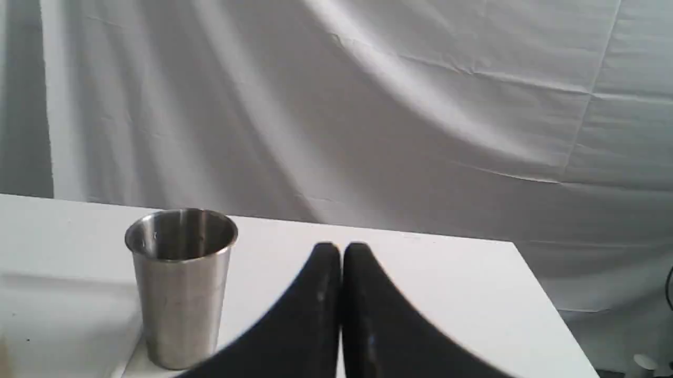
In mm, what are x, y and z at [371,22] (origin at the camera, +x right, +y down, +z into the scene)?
(73, -322, 983)

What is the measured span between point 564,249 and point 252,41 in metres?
0.932

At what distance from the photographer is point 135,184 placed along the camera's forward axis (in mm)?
1100

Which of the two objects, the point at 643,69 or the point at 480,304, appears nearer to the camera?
the point at 480,304

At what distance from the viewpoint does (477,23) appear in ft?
3.232

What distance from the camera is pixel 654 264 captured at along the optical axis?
4.099 ft

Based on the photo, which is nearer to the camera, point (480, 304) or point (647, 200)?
point (480, 304)

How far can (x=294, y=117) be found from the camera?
106.0cm

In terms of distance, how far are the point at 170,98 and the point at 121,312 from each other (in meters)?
0.655

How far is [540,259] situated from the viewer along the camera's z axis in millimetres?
1239

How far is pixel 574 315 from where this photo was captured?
1321 millimetres

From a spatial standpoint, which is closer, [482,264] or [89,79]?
[482,264]

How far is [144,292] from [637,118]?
1106 mm

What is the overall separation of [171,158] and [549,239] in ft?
3.139

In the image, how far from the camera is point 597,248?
1.226 meters

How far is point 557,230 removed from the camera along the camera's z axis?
1201 millimetres

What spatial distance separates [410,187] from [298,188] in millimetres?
271

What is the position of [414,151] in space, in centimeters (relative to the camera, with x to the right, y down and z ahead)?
(18.0, -6.0, 109.8)

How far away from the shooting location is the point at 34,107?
0.993 m

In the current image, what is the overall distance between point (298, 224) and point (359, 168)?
17.72 inches

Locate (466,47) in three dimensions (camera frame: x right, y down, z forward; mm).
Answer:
(275, -276, 1005)
